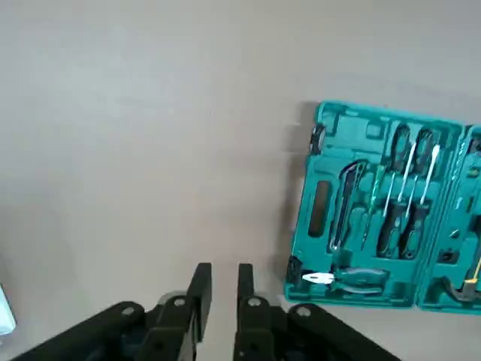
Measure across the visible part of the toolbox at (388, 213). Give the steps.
True size ~ 35.8 cm
Endpoints: (382, 306), (395, 111)
Apparent size = sqrt((395 - 382)**2 + (306 - 111)**2) = 195 px
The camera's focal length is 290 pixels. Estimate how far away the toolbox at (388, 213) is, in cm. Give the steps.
Distance from the camera = focal length * true size / apparent size = 290 * 35.8 / 195 = 53.2 cm
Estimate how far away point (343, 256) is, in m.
0.524
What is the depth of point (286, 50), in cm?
46.3
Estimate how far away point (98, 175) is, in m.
0.477
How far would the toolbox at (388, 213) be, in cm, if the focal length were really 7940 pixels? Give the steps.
Distance from the camera = focal length * true size / apparent size = 7940 * 35.8 / 195 = 1457.7 cm
